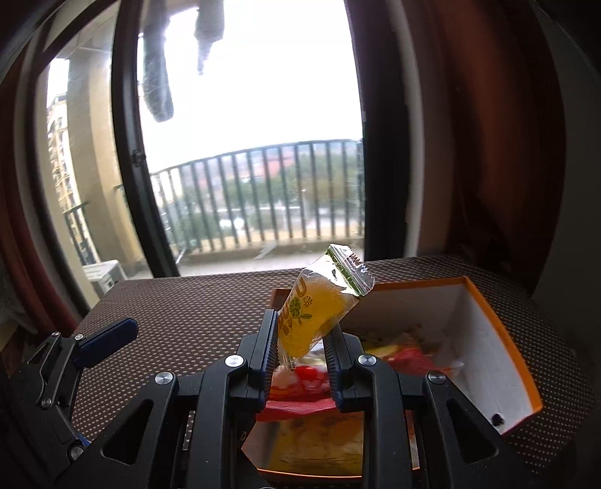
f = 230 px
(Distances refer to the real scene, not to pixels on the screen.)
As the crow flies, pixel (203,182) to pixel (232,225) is 164 mm.
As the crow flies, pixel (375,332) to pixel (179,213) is 666 mm.
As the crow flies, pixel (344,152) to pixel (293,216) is 240 mm.
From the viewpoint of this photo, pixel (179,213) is 674 mm away.
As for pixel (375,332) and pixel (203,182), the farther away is pixel (203,182).
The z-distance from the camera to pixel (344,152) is 583 mm.
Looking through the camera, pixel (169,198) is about 644 mm away.
